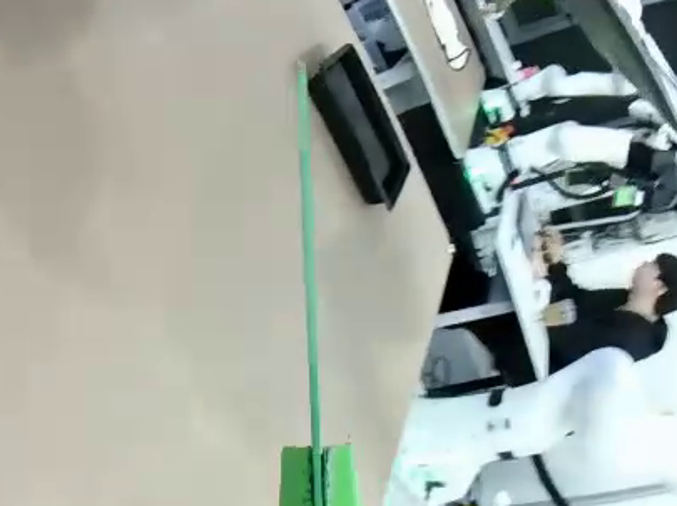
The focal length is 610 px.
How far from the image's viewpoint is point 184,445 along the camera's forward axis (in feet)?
1.185

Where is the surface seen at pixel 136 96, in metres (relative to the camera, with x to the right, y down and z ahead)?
(-0.145, -0.117, 0.415)

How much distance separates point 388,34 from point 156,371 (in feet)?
6.176

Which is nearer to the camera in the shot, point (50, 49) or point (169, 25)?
point (50, 49)

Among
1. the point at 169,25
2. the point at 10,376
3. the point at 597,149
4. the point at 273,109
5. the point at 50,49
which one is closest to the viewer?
the point at 10,376

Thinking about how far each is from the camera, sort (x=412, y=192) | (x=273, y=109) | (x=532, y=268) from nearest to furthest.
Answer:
(x=273, y=109), (x=412, y=192), (x=532, y=268)

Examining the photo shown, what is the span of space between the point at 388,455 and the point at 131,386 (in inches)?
13.57

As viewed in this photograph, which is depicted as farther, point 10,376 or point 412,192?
point 412,192

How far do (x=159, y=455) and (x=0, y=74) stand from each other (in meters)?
0.249

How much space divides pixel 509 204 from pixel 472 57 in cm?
74.6

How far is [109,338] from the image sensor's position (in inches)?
13.17

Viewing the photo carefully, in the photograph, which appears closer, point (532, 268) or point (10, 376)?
point (10, 376)

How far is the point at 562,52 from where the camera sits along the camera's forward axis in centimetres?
357.2

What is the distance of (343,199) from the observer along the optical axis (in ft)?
2.207

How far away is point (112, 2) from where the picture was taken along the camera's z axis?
416 mm

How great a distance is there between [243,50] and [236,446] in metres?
0.374

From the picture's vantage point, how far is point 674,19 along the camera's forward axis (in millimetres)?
3011

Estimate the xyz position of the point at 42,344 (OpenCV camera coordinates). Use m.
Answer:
(-0.156, 0.046, 0.291)

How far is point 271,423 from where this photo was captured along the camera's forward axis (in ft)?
1.469

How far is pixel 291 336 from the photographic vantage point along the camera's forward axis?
507 millimetres

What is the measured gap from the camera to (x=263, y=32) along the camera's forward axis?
0.616 meters

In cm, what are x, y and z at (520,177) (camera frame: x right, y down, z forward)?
(62.1, -26.5, 200.5)

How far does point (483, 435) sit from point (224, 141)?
630 millimetres
